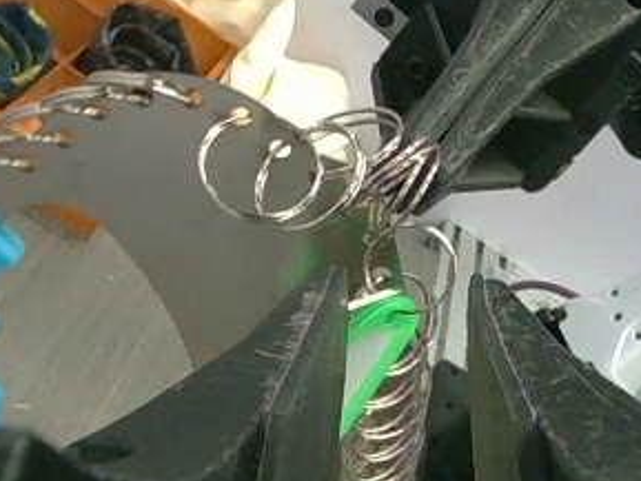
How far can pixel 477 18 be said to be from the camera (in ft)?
0.623

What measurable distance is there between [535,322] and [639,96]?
0.239m

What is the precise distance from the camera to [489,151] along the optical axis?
233mm

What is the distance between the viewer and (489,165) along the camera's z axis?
230 mm

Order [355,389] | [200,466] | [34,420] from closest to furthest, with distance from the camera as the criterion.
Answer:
[200,466], [355,389], [34,420]

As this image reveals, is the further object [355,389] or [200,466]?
[355,389]

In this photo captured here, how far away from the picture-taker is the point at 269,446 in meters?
0.078

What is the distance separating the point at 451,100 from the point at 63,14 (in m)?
0.589

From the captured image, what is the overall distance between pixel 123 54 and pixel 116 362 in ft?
0.841

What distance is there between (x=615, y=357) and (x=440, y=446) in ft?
0.537

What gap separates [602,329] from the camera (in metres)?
0.538

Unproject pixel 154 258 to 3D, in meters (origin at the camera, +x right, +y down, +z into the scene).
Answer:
(-0.034, 0.003, 0.186)

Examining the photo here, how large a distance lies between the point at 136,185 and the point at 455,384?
0.555 meters

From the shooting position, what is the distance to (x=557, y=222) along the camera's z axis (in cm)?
88.1

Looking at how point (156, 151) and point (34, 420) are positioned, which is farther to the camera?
point (34, 420)

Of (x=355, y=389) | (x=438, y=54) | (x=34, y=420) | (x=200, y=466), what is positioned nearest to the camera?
(x=200, y=466)

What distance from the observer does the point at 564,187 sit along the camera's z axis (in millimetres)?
858

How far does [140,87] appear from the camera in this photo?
16.8 centimetres

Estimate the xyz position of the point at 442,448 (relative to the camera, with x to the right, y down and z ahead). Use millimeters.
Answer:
(90, 151, 635)

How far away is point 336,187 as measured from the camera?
6.63 inches

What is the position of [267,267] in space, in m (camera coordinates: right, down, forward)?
(-0.010, 0.005, 0.179)

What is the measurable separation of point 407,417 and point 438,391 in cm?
52.3

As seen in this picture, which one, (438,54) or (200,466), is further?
(438,54)
